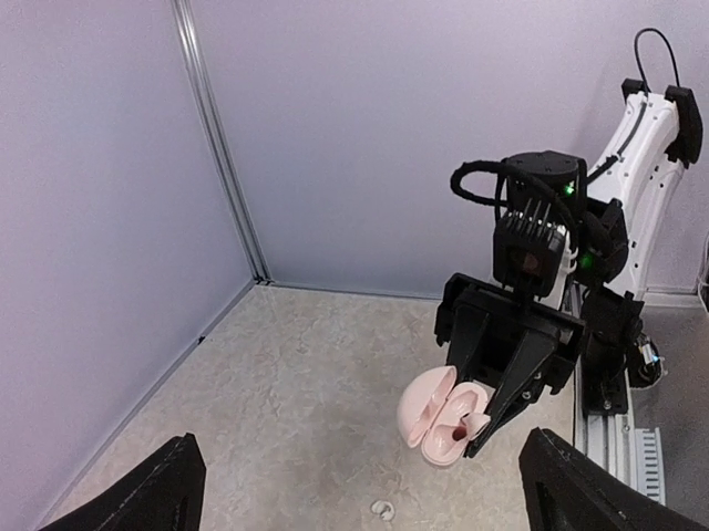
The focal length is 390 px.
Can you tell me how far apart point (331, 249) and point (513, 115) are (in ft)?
1.59

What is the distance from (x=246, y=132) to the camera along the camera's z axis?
2.609 ft

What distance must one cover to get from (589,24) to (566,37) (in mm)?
46

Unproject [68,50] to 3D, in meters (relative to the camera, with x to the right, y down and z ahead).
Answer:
(-0.487, -0.366, 0.465)

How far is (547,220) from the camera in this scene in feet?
0.59

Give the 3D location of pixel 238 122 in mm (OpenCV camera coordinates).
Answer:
(-255, -314, 790)

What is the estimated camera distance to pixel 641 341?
51.3cm

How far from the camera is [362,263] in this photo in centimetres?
86.7

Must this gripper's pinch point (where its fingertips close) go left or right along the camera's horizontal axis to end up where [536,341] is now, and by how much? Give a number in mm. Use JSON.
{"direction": "right", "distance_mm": 103}

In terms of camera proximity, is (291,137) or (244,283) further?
(244,283)

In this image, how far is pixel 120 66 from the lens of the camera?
1.874ft

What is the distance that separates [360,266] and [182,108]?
0.53m

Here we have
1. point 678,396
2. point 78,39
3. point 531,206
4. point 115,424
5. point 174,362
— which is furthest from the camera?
point 174,362

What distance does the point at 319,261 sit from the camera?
91.4 centimetres

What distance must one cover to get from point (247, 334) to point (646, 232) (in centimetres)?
71.2

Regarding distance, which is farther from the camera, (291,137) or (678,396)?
(291,137)

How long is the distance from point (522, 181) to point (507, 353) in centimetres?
11.0

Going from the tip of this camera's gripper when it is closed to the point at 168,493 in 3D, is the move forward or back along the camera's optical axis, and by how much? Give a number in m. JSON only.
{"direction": "back", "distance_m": 0.019}

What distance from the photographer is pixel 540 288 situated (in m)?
0.19

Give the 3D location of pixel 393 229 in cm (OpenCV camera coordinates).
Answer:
(7.7, -7.4, 78.8)

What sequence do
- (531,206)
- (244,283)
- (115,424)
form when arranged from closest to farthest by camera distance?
1. (531,206)
2. (115,424)
3. (244,283)

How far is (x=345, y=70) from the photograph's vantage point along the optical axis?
2.117ft

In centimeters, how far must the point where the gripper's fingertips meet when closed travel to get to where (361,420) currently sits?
47.7

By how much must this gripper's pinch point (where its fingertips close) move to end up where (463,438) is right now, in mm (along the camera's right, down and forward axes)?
(53, 37, 86)

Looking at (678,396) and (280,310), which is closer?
(678,396)

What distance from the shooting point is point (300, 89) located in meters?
0.70

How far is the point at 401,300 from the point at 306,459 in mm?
377
